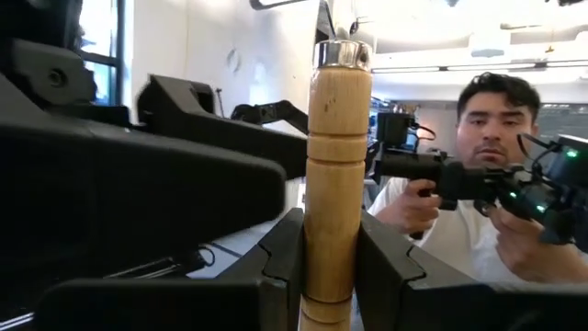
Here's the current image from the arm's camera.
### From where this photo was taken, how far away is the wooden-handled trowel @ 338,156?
8.3 cm

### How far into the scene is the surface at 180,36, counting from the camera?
274.0 cm

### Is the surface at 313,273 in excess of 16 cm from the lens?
no

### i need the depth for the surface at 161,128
11.9 cm

